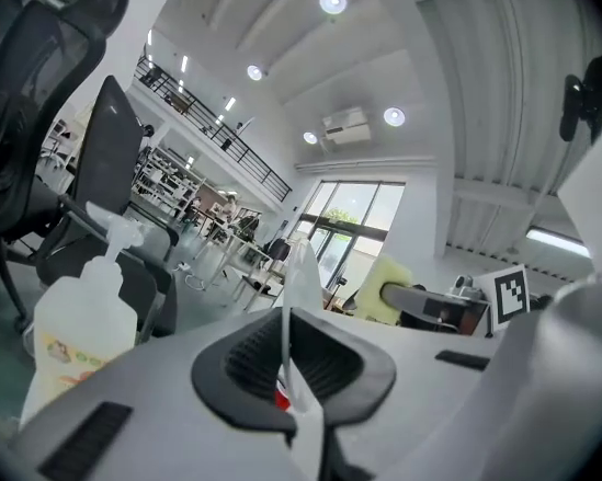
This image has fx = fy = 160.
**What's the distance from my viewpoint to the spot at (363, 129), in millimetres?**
4014 mm

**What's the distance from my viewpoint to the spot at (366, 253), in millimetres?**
4236 mm

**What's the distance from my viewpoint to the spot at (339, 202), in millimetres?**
5486 mm

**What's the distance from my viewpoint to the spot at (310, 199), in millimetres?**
6227 mm

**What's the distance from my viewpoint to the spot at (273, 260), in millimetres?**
5318 mm

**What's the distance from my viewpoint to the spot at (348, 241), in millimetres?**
4723 mm

